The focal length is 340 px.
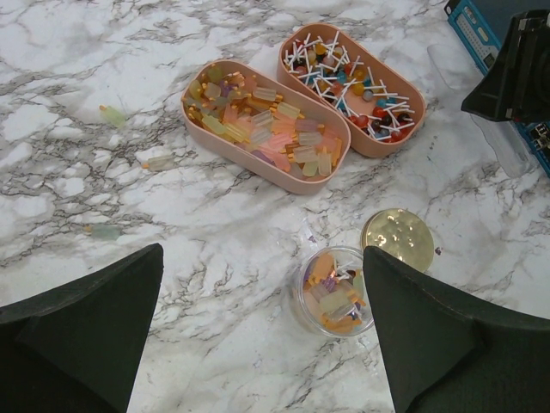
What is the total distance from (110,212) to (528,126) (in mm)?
548

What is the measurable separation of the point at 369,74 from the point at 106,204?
0.350m

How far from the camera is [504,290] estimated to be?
0.394 meters

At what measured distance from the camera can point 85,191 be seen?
363 mm

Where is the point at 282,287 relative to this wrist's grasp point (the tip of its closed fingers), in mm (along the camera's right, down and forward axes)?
(11, 63, 211)

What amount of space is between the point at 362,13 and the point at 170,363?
531mm

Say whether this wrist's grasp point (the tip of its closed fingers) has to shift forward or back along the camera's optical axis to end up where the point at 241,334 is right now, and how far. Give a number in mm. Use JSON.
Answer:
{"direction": "forward", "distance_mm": 191}

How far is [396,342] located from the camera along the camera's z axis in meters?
0.108

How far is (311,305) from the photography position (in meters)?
0.318

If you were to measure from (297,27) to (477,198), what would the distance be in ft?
1.105

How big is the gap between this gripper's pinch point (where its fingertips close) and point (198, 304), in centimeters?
22.2

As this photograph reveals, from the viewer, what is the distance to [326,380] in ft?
1.107

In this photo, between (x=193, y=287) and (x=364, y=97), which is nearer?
(x=193, y=287)

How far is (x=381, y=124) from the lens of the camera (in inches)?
16.69

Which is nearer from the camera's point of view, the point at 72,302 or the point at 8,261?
the point at 72,302

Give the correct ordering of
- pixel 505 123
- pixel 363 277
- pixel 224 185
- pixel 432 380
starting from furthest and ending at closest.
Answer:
pixel 505 123
pixel 224 185
pixel 363 277
pixel 432 380

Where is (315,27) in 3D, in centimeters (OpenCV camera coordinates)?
(4.8, -23.3, 42.8)

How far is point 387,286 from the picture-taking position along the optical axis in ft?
0.385

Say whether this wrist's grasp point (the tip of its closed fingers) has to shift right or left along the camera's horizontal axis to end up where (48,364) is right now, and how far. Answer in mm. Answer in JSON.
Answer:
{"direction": "left", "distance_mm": 45}

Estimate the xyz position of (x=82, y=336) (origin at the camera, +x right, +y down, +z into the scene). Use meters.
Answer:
(-0.051, 0.033, 0.087)

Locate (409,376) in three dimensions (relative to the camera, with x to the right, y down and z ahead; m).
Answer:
(0.039, 0.049, 0.098)

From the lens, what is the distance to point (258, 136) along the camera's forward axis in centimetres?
40.1

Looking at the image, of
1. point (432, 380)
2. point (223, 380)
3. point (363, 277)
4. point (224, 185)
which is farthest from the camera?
point (224, 185)

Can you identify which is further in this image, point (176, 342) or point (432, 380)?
point (176, 342)

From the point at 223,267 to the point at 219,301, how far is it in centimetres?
3.6

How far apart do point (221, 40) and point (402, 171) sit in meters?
0.296

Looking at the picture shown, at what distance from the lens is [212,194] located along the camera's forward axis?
382 mm
